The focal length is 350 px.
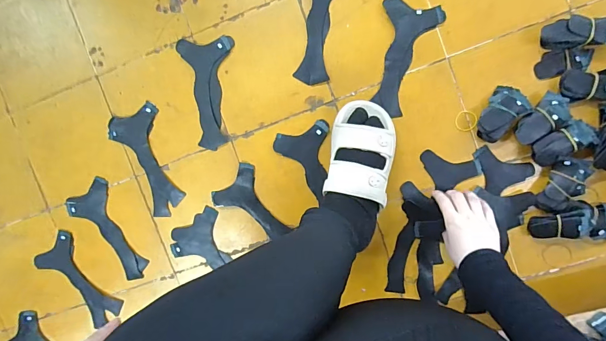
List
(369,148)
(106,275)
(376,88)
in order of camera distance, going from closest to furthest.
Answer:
(369,148)
(376,88)
(106,275)

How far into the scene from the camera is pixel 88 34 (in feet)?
2.054

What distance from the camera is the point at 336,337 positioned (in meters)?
0.276

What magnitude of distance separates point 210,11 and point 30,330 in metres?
0.702

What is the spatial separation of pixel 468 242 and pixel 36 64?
0.796 metres

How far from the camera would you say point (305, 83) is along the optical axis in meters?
0.606

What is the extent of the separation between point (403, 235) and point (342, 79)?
11.52 inches

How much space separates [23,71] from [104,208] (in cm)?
28.9

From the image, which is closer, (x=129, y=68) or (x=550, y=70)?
(x=550, y=70)

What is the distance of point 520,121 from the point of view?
55.7cm

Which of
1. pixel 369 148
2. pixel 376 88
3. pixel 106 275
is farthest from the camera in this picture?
pixel 106 275

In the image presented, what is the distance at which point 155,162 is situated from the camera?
640 mm

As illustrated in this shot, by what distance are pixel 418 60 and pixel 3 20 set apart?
0.739 metres

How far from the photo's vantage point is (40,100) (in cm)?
64.3

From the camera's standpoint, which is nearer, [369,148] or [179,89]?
[369,148]

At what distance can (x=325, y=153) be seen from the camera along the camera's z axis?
0.615 metres

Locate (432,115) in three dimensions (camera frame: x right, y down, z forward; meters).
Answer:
(0.219, -0.093, 0.592)

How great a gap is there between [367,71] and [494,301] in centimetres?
38.8

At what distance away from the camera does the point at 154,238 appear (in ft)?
2.138

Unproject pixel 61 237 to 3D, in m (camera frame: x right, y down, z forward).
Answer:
(-0.458, 0.127, 0.666)

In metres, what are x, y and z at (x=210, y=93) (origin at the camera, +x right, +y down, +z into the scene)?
(-0.163, -0.136, 0.621)

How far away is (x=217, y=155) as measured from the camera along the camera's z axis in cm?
63.1
